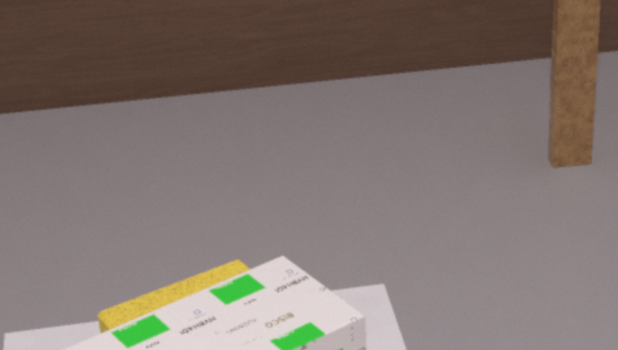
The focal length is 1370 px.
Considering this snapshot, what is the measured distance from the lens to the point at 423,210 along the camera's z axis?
2696 millimetres

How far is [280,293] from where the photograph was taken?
2.301 feet

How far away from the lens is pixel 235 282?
71.2 cm

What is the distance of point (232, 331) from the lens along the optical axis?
0.675 m

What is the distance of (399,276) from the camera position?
2500 mm

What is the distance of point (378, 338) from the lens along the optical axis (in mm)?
782

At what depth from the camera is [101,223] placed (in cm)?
272.5

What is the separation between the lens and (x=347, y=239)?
262.0 centimetres
